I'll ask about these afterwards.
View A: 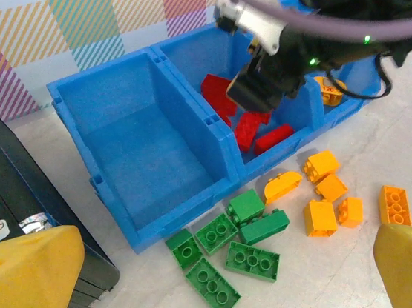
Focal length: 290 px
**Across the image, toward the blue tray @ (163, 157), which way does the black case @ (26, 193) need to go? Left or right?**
right

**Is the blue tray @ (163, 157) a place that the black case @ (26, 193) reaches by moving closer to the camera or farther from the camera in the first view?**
farther

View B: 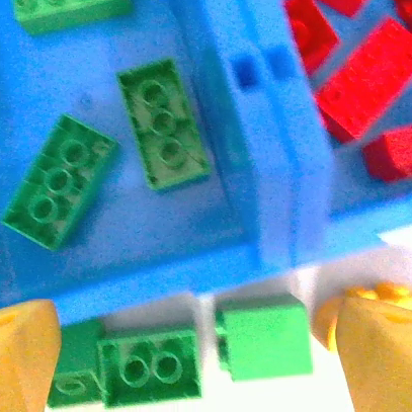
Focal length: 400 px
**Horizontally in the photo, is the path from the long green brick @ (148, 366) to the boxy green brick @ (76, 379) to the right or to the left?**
left

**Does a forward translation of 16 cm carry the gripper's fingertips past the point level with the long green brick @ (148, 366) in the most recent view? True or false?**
true

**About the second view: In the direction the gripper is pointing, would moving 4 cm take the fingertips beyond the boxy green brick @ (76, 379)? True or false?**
false

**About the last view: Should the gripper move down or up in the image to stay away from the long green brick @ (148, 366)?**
up

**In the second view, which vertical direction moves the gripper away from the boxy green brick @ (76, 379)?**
up

